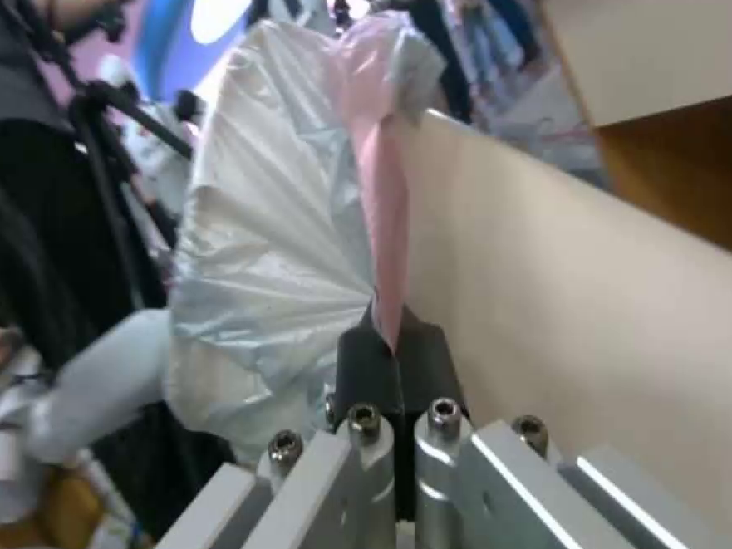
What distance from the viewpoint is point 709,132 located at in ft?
1.778

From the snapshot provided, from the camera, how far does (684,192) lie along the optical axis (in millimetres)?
546

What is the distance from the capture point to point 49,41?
0.798m

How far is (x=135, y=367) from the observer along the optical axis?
1.641 feet

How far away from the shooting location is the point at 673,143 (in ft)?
1.757

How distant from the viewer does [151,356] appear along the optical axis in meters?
0.502

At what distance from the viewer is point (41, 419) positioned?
0.508 m

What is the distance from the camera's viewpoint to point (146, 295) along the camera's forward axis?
2.362ft

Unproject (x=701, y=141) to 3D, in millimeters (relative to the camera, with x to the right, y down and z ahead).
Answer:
(445, -133, 542)

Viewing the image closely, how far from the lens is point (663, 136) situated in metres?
0.532
